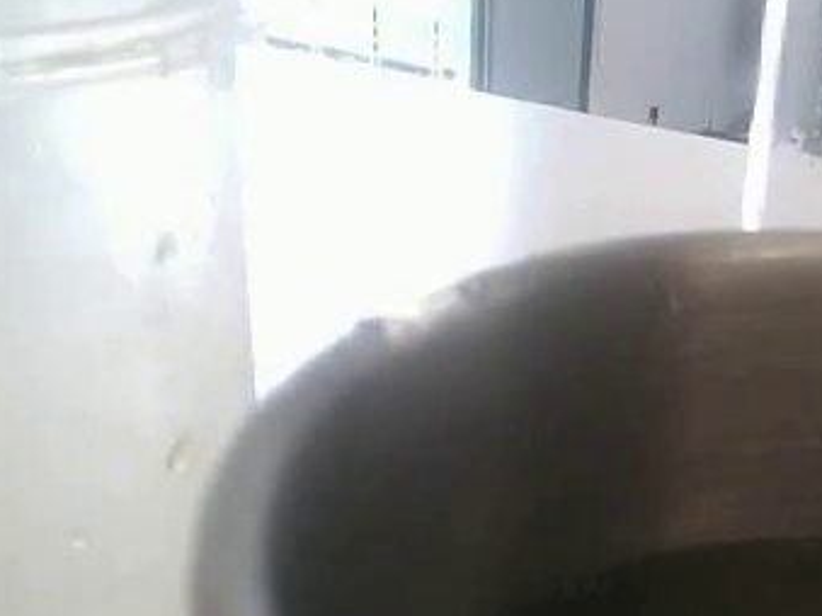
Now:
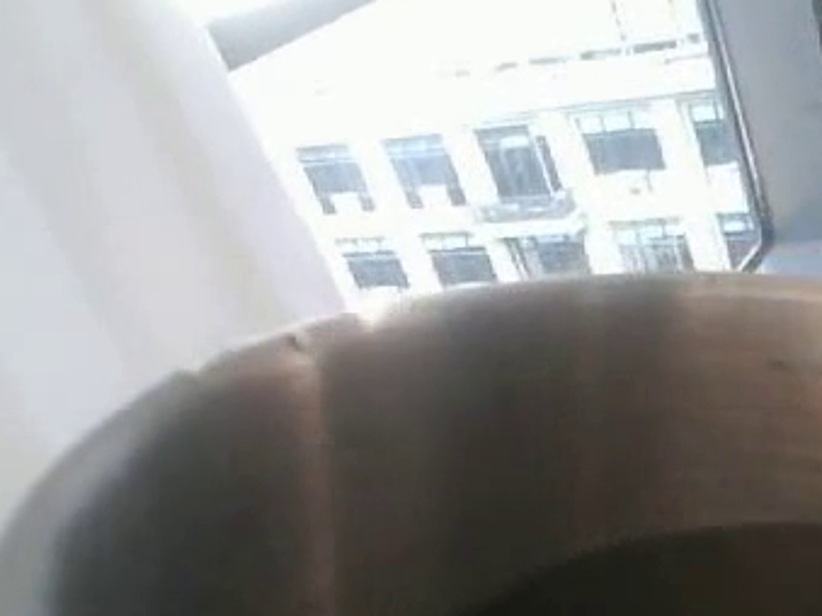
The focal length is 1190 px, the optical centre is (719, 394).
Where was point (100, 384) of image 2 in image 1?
out of view
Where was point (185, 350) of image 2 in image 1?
out of view
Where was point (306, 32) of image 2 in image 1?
out of view
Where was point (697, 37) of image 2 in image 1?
out of view
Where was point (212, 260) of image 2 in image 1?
out of view
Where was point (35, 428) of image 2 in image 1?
out of view
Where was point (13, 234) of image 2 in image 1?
out of view
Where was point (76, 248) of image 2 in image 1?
out of view
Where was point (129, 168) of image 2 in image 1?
out of view
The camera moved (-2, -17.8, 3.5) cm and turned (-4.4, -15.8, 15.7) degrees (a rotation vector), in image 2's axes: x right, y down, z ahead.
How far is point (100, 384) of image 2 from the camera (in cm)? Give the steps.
Match in image 1: out of view, so can't triangulate
Depth by eye: about 49.5 cm
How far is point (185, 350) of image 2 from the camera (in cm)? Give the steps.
Match in image 1: out of view, so can't triangulate
Depth by eye: about 52.9 cm
